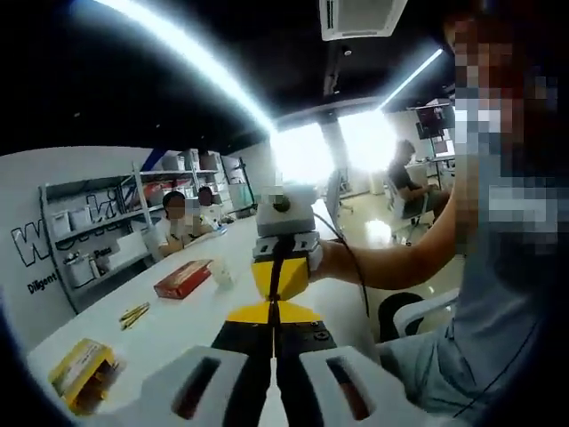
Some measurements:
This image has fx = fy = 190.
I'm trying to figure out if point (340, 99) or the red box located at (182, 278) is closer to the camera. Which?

red box located at (182, 278)

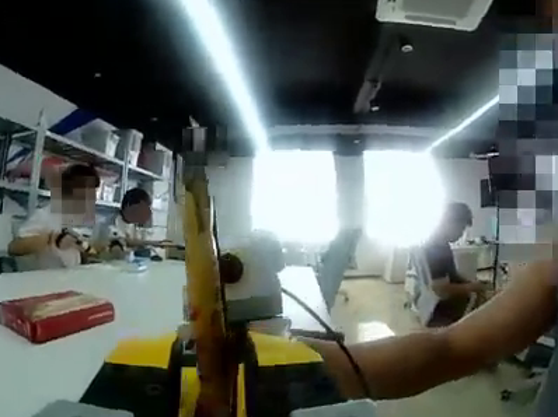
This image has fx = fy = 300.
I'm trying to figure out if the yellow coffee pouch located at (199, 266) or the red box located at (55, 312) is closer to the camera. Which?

yellow coffee pouch

